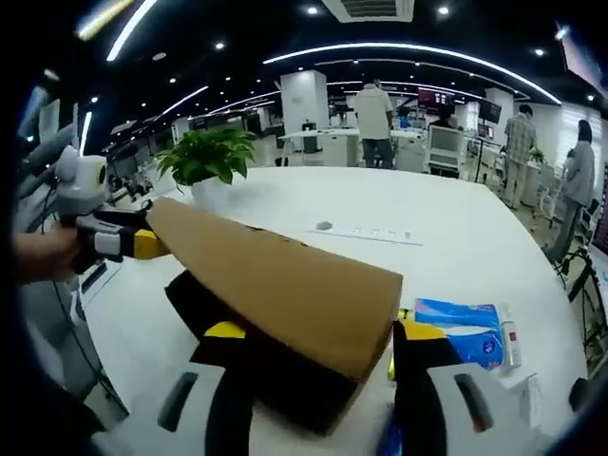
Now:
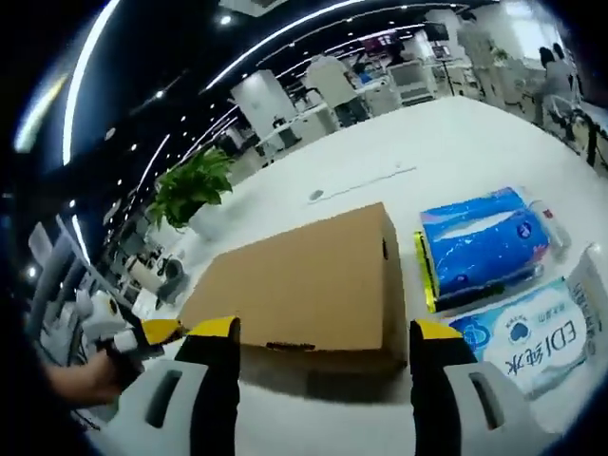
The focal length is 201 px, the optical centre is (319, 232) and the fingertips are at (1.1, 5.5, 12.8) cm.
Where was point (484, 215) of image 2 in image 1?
[464, 323]
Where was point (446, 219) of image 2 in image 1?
[435, 315]
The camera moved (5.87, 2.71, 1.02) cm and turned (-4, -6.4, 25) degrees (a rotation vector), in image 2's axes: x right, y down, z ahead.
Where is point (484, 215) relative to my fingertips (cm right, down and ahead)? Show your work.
In image 1: (464, 323)
Lens distortion: too large to triangulate
Depth ≈ 15.3 cm
Right of the camera ≈ 16.7 cm
Down from the camera ≈ -1.7 cm
From the fingertips = (right, down, depth) − fingertips = (16.7, -1.7, 15.3) − (1.1, 5.5, 12.8) = (15.6, -7.2, 2.5) cm
Between the fingers? no
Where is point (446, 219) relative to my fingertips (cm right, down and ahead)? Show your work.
In image 1: (435, 315)
Lens distortion: too large to triangulate
Depth ≈ 17.7 cm
Right of the camera ≈ 13.1 cm
Down from the camera ≈ -1.3 cm
From the fingertips = (right, down, depth) − fingertips = (13.1, -1.3, 17.7) − (1.1, 5.5, 12.8) = (12.0, -6.8, 4.9) cm
Between the fingers? no
